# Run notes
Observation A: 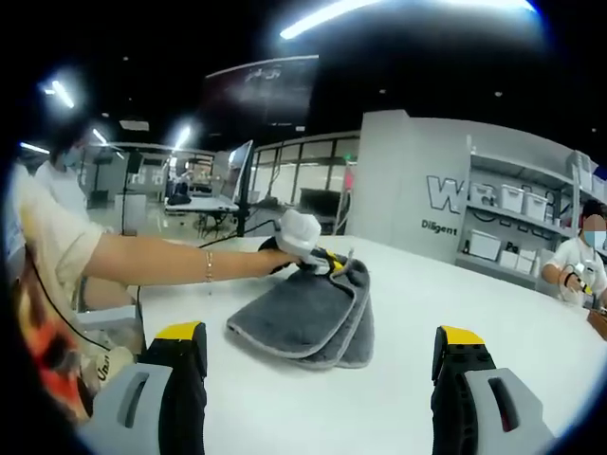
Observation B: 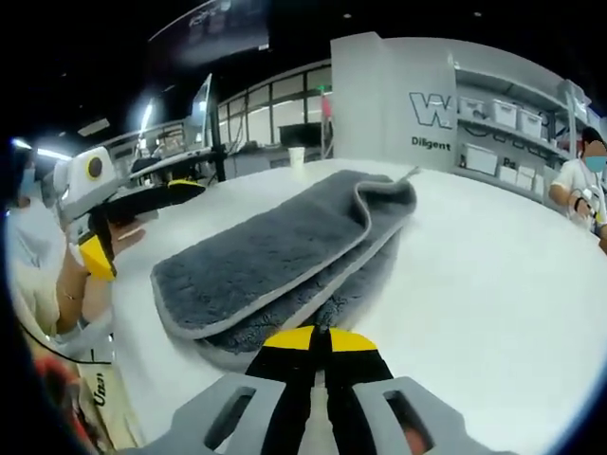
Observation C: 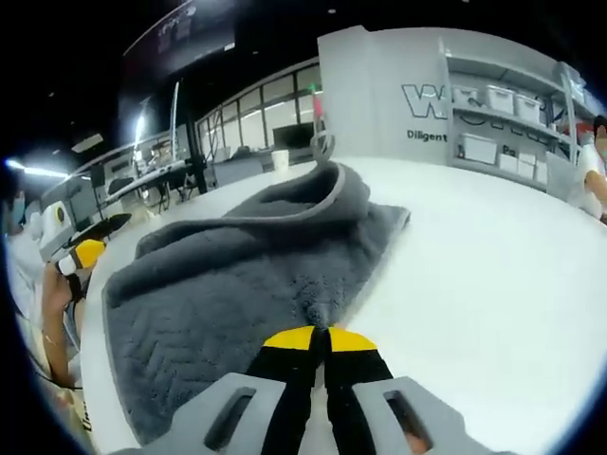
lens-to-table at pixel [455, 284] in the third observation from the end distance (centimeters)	57.0
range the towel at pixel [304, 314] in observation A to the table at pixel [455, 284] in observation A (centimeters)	59.7
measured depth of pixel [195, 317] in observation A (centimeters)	23.7
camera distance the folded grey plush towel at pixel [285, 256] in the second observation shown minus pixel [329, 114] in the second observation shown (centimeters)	-217.4
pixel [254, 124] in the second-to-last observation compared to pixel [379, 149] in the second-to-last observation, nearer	pixel [379, 149] in the second-to-last observation
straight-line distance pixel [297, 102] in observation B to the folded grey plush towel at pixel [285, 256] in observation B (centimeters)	417.7
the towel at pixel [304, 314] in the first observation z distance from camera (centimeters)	27.8
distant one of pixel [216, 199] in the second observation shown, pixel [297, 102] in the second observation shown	pixel [297, 102] in the second observation shown
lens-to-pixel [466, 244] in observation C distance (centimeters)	19.6
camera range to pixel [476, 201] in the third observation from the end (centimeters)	157.6
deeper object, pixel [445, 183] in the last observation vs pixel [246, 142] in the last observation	pixel [246, 142] in the last observation
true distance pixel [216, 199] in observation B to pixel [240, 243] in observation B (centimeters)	31.2
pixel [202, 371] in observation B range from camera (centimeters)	9.3
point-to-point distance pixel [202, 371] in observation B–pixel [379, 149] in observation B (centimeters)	284.9
